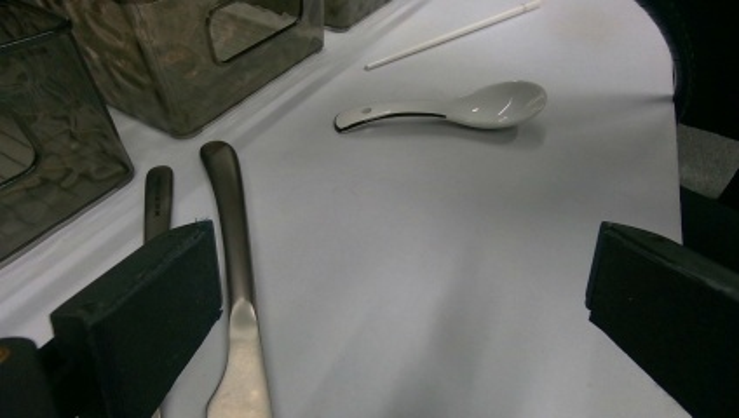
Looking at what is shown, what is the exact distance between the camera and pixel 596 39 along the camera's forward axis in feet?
1.181

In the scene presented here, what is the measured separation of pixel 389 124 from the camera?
24.6 centimetres

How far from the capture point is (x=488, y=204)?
20.6 cm

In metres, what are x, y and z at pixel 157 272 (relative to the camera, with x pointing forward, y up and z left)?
(0.063, -0.011, 0.035)

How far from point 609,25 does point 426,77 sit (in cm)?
24.2

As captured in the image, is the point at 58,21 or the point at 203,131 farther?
the point at 203,131

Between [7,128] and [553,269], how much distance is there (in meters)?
0.237

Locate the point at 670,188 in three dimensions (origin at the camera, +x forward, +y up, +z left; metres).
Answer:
(0.225, 0.012, -0.180)

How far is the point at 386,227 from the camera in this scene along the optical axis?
0.190 metres

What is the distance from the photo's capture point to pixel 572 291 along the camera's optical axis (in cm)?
17.4

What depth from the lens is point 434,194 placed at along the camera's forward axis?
0.683ft

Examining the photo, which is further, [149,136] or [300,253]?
[149,136]

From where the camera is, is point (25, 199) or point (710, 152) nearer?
point (25, 199)

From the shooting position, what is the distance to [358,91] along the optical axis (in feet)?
0.884

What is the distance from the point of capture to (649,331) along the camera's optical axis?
0.226 ft

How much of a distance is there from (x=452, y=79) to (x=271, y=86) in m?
0.136

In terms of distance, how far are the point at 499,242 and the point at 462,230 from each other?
1.9 cm

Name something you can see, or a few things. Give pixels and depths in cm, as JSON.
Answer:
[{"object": "white ceramic spoon", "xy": [454, 108], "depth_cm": 25.0}, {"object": "metal spoon handle", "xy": [232, 229], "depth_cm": 17.9}]
